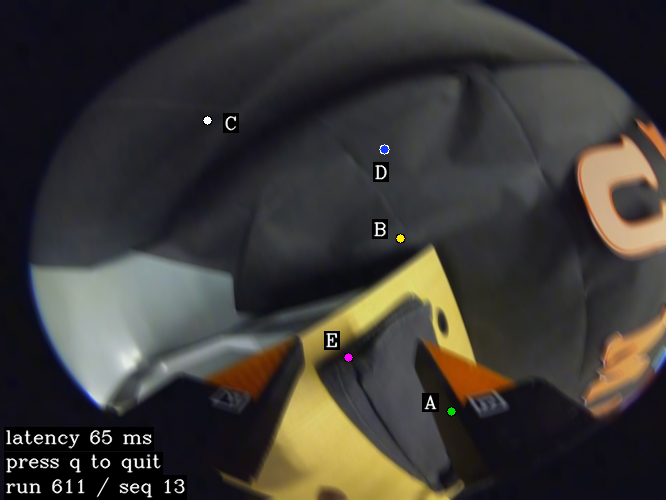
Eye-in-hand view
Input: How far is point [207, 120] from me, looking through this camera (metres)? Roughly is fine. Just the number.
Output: 0.27
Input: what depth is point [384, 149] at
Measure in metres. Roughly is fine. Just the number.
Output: 0.44
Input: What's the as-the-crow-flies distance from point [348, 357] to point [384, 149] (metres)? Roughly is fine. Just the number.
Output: 0.46
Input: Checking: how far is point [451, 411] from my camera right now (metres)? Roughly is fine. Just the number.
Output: 0.06
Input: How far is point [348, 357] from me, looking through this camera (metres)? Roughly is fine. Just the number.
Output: 0.17
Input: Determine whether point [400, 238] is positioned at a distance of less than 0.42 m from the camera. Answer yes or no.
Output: No
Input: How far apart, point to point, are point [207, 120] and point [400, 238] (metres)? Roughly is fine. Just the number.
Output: 0.53
